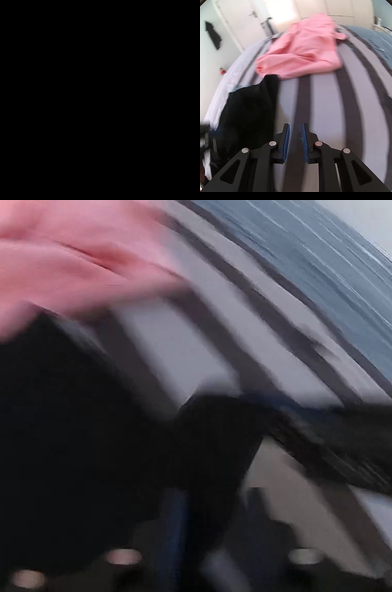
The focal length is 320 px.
> For the crumpled pink soft-fabric garment at [42, 240] and the grey-and-dark striped bed cover at [223, 323], whose distance to the camera is larger?
The grey-and-dark striped bed cover.
> Find the depth of the spot at [8, 533].
About 141 mm.
> Compute the norm of the vector from the grey-and-dark striped bed cover at [223, 323] to the crumpled pink soft-fabric garment at [42, 240].
About 201 mm.
> For this image, is the camera closer to the spot at [173, 378] or not, when compared with the spot at [203, 494]? (Y/N)
N.
> Which is nearest the camera out of the spot at [68, 427] and the spot at [353, 312]?
The spot at [68, 427].
> I need to know: is the spot at [188, 279] over 200 mm from the camera? (Y/N)
Y.
> please estimate depth for the spot at [199, 382]
About 264 mm.
